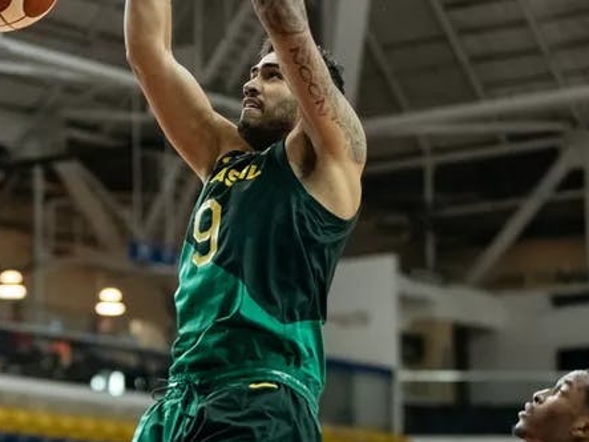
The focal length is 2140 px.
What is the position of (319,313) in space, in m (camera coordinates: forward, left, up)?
(4.63, -0.05, -0.20)

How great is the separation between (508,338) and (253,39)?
574 cm

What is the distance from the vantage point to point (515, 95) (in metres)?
27.1

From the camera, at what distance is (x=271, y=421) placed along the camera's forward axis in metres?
4.42

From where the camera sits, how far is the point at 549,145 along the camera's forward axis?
93.1ft

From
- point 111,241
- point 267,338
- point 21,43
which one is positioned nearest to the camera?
point 267,338

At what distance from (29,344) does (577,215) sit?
10.6 m

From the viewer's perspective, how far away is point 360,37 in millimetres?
22674

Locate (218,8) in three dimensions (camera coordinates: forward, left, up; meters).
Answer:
(25.87, 0.91, 2.57)

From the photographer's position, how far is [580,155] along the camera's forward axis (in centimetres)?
2812

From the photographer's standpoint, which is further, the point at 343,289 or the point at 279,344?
the point at 343,289

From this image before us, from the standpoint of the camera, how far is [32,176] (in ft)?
92.2

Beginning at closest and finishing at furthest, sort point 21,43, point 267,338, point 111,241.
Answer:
point 267,338 → point 21,43 → point 111,241

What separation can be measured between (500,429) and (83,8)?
7049 mm

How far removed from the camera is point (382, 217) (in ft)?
98.2

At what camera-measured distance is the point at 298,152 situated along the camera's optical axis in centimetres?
468

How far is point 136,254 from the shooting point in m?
23.8

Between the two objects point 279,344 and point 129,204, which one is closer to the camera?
point 279,344

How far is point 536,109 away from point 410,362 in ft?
12.6

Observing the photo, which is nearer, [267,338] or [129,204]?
[267,338]

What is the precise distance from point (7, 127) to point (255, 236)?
22.8m

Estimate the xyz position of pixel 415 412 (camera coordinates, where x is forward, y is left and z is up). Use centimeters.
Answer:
(2619, -146, -231)

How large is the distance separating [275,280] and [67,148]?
23.6 meters
